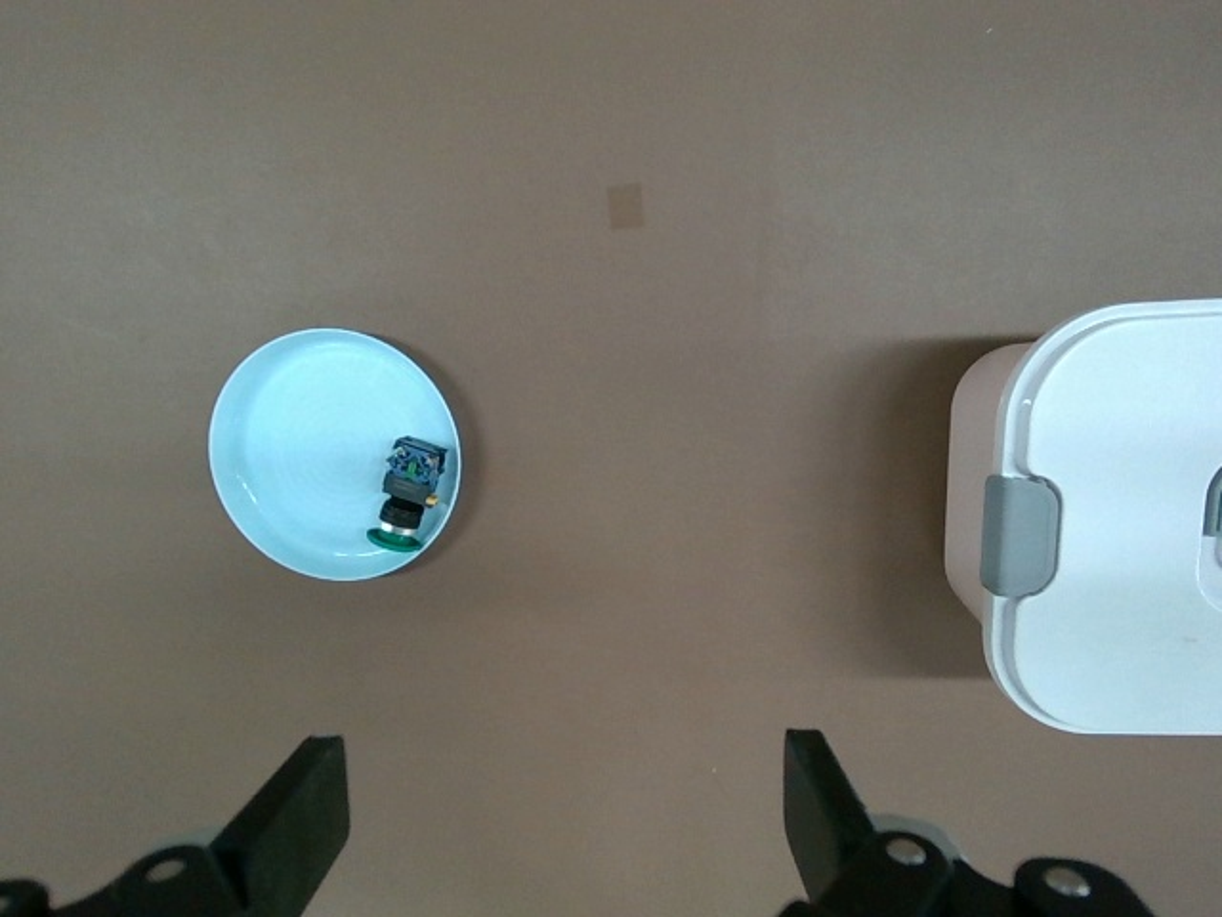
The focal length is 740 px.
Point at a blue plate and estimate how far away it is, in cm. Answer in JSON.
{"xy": [298, 440], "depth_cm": 54.9}
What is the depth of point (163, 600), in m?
0.579
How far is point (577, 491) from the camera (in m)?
0.550
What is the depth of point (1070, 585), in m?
0.393
